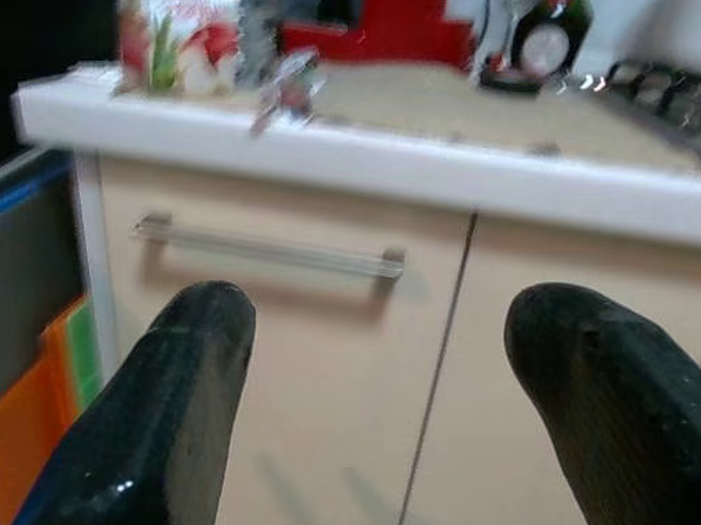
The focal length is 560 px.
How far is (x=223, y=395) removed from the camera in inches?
3.19

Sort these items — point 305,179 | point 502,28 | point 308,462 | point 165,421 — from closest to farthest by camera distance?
point 165,421, point 305,179, point 308,462, point 502,28

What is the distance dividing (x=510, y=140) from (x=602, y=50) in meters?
0.558

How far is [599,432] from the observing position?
0.246 feet

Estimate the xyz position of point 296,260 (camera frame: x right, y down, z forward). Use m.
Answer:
(-0.043, -0.002, 0.435)

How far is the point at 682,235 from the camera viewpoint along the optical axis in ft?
1.247

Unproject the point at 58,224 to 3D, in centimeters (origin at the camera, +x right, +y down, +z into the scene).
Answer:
(-24.1, -3.1, 45.2)

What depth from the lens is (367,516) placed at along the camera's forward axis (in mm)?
555

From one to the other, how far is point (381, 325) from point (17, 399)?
0.308m

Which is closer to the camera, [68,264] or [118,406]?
[118,406]

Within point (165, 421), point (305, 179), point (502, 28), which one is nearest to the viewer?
point (165, 421)

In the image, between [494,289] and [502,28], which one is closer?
[494,289]

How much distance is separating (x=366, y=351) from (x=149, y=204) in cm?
21.4

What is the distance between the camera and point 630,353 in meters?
0.072

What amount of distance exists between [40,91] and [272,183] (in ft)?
0.613

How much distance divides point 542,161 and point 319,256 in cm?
17.4

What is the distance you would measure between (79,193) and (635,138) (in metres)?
0.454

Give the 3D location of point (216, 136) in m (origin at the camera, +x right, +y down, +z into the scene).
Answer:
(-0.097, -0.091, 0.399)

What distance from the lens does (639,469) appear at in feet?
0.217

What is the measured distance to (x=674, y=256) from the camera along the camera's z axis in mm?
393

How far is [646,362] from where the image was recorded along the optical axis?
0.070 metres

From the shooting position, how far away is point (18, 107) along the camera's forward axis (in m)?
0.413

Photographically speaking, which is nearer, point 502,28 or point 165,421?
point 165,421
